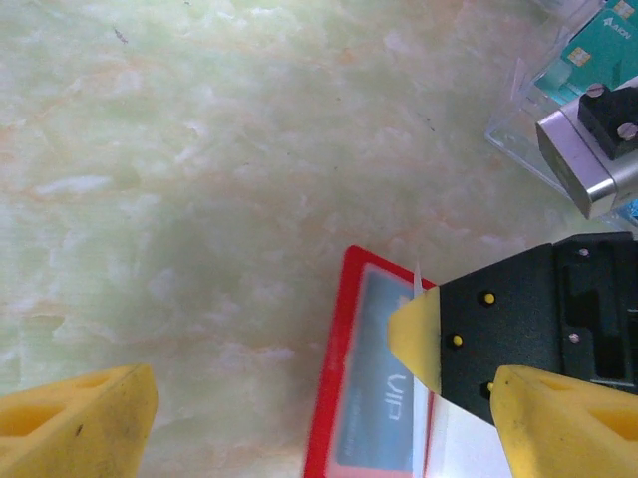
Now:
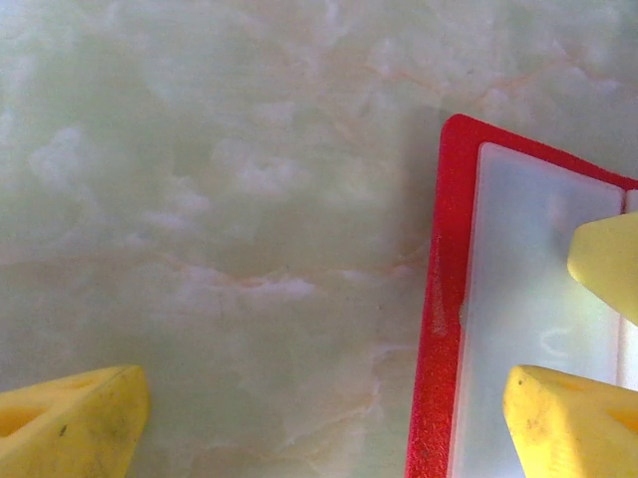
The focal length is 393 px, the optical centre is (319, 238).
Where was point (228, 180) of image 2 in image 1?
[249, 294]
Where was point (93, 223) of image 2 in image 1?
[178, 318]
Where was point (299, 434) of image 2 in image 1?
[286, 438]
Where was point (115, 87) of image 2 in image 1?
[191, 245]
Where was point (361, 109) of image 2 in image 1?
[320, 252]
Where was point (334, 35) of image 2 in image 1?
[305, 212]
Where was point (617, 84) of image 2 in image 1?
[468, 230]
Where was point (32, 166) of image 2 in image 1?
[149, 289]
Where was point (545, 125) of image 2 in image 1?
[426, 256]
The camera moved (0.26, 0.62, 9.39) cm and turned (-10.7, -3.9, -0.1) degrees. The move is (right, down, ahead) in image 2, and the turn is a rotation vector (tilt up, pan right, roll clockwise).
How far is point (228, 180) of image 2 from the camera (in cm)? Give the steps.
In image 1: (249, 294)
Lens distortion: small
Corrected for the turn = (249, 294) rotated by (10.7, 3.9, 0.1) degrees = (277, 220)
Disparity in x = 277 − 228 = 49 px
Pixels from centre = 277 − 319 = -42 px
Depth = (focal length × move right − pixels from centre × move ahead) ÷ disparity = (393 × 0.26 − (-42) × 9.39) ÷ 49 = (102.18 − (-394.38)) ÷ 49 = 496.56 ÷ 49 = 10.1 cm
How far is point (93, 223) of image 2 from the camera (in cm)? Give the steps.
In image 1: (178, 318)
Lens distortion: small
Corrected for the turn = (178, 318) rotated by (10.7, 3.9, 0.1) degrees = (210, 242)
Disparity in x = 210 − 93 = 117 px
Pixels from centre = 210 − 319 = -109 px
Depth = (focal length × move right − pixels from centre × move ahead) ÷ disparity = (393 × 0.26 − (-109) × 9.39) ÷ 117 = (102.18 − (-1023.51)) ÷ 117 = 1125.69 ÷ 117 = 9.6 cm
